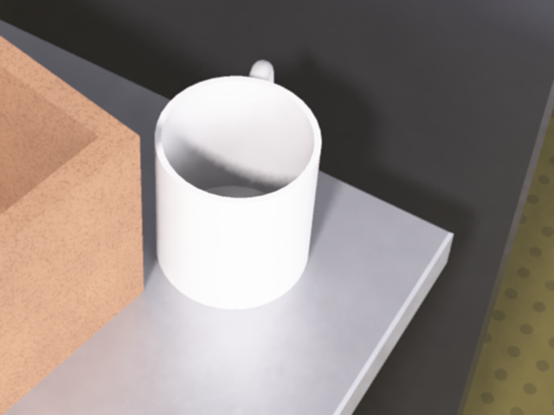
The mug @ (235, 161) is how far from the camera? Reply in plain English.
I'd estimate 793 millimeters.
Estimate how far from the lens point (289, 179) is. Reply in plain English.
784 millimeters or so.
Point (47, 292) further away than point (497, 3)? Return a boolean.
False
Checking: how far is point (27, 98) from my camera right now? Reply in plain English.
Point (27, 98) sits about 698 millimeters away.
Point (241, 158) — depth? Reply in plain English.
Around 791 millimeters.
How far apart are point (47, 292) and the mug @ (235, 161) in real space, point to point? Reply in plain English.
Roughly 146 millimeters.
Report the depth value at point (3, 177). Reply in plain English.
About 770 millimeters from the camera.
